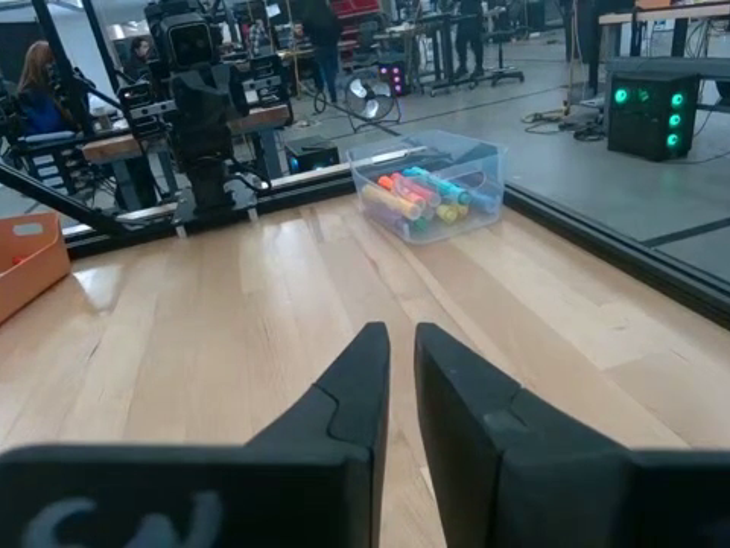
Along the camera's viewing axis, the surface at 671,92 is 119.9 in out.
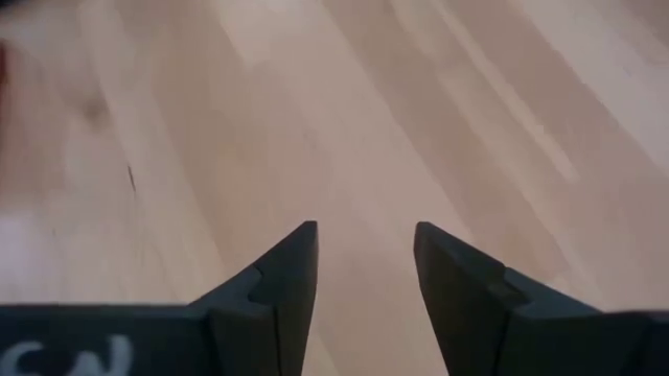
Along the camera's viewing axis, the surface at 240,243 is 11.3 in out.
